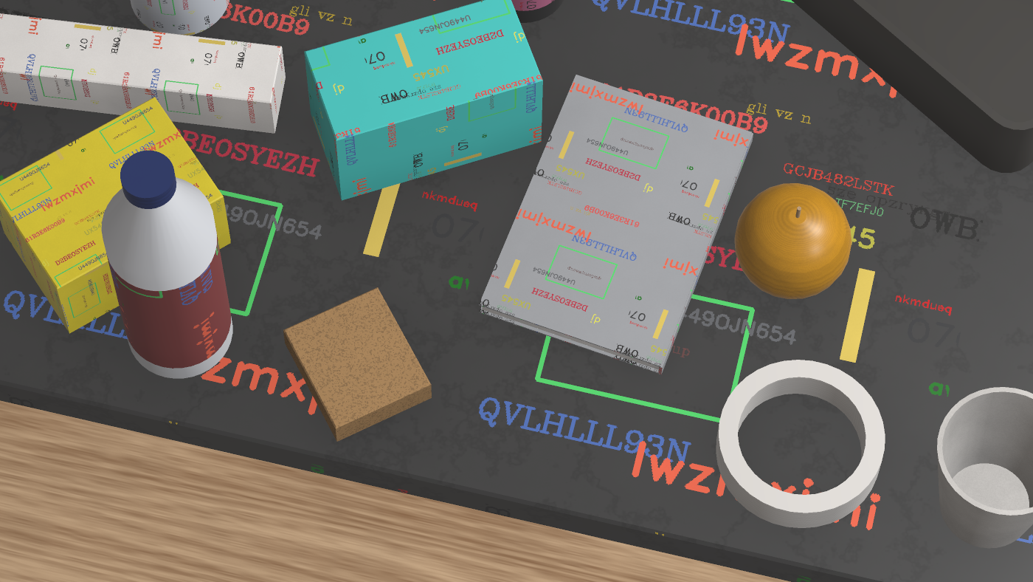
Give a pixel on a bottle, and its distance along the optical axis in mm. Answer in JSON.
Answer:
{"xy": [167, 269], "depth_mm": 1752}

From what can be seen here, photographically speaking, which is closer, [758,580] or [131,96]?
[131,96]

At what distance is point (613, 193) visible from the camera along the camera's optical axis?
1.925 meters

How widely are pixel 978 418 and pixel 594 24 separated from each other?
14.81 inches

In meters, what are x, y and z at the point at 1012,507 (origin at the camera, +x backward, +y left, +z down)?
(-1.842, -0.295, 0.129)

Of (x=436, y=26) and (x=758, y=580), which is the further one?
(x=758, y=580)

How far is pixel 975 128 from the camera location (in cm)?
192.5

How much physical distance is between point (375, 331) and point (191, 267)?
6.05 inches

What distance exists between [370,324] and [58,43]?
10.68 inches

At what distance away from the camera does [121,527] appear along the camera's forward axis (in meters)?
2.855

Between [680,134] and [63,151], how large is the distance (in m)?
0.383

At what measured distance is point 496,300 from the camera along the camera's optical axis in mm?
1892

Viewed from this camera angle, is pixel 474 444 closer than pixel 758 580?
Yes

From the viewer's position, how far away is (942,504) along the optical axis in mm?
1822

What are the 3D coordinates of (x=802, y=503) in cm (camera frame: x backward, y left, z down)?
(-182.1, -16.8, 12.5)

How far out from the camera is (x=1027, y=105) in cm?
196.4

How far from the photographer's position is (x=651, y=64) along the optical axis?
6.493 ft

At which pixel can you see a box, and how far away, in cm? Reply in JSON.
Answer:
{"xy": [357, 364], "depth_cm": 186.2}

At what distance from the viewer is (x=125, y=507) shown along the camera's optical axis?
2865mm
